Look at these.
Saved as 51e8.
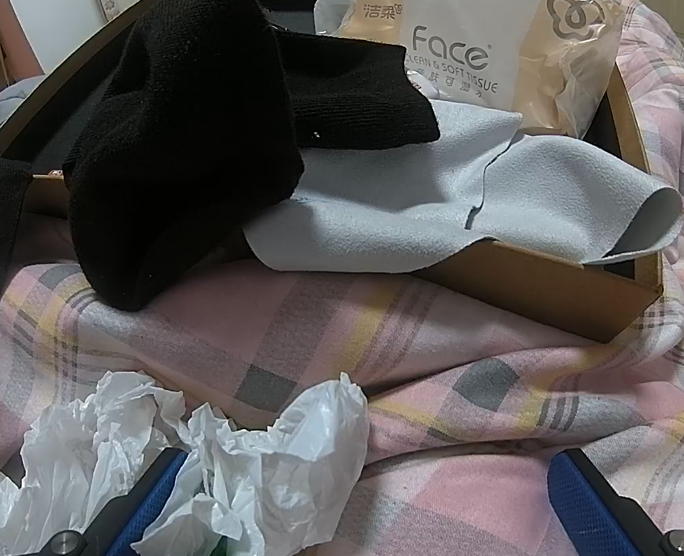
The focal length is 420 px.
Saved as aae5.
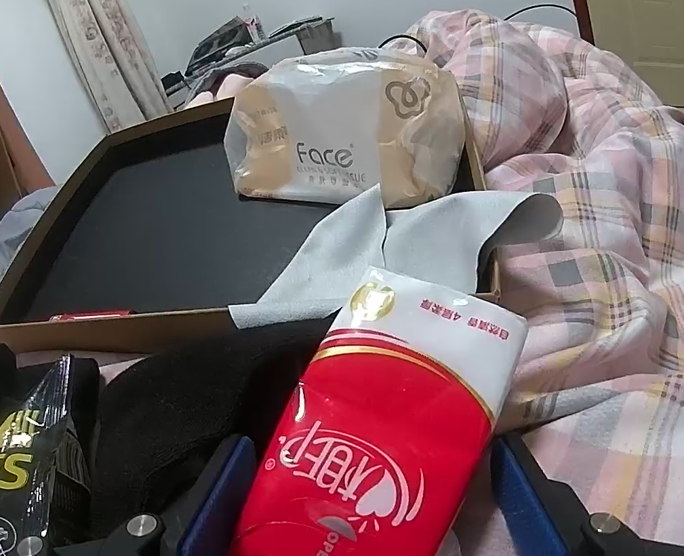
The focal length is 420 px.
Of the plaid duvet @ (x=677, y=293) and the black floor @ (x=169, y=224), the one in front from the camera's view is the plaid duvet.
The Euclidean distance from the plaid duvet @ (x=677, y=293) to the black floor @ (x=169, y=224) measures 31.5 centimetres.
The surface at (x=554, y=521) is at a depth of 6.0 centimetres.
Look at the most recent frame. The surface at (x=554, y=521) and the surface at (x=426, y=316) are 5.6 centimetres apart.
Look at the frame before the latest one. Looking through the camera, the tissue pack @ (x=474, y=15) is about 13.8 centimetres away.
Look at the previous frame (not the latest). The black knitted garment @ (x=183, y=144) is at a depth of 8.2 centimetres.
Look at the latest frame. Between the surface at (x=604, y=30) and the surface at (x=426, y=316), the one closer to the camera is the surface at (x=426, y=316).
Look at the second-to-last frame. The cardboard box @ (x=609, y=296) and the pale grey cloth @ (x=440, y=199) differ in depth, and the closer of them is the cardboard box.
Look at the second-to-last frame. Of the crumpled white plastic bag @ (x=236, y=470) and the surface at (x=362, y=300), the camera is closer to the crumpled white plastic bag @ (x=236, y=470).
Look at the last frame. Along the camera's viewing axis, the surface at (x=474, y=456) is 8.7 centimetres out.
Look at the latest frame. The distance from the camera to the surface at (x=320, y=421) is 9.0 centimetres.
